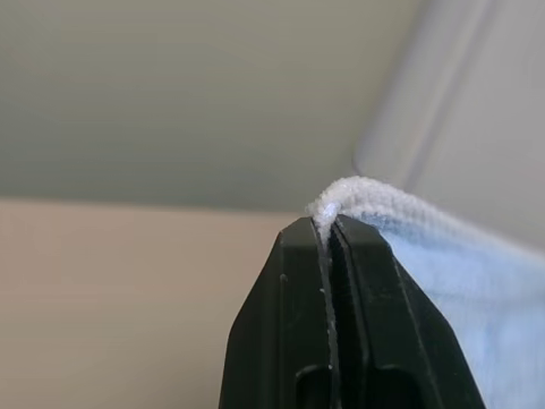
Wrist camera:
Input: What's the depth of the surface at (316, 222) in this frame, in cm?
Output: 9.4
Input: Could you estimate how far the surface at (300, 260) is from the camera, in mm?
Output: 75
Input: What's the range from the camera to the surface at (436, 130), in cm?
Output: 100.9
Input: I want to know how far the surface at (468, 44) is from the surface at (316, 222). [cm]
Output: 99.0
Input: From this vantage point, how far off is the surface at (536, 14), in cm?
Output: 82.9
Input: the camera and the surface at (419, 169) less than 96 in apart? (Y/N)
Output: Y.
